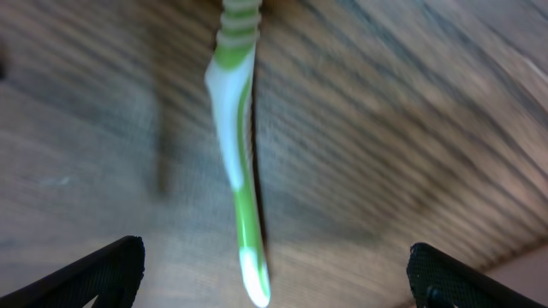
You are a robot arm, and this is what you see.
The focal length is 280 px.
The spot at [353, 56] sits 7 cm from the camera.
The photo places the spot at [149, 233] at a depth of 12 cm.
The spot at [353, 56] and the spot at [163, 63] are 5 cm apart.
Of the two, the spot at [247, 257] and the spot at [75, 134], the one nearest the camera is the spot at [75, 134].
